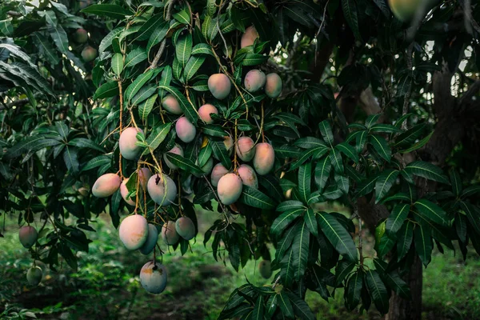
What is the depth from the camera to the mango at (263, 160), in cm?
119.4
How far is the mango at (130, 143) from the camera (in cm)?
108.2
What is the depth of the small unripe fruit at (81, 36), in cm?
190.8
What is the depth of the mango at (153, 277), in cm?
120.5
